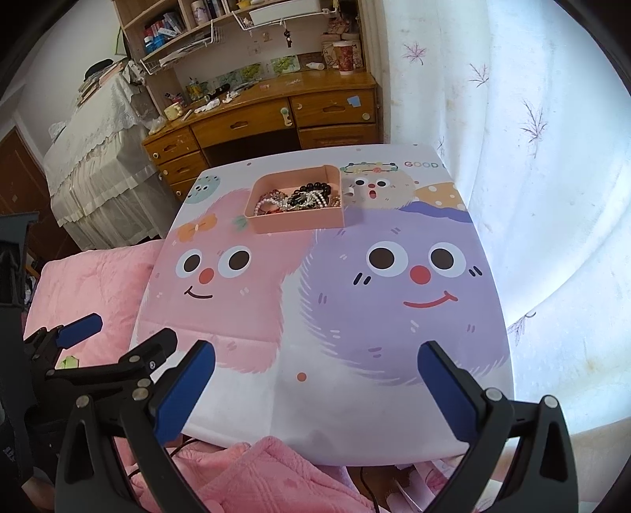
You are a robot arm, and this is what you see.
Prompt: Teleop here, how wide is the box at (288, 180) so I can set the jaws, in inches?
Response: approximately 7.3 in

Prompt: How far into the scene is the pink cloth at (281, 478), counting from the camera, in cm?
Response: approximately 16.5 cm

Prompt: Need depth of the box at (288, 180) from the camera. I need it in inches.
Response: approximately 19.0 in

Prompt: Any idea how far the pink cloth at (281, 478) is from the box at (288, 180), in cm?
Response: approximately 50.2 cm

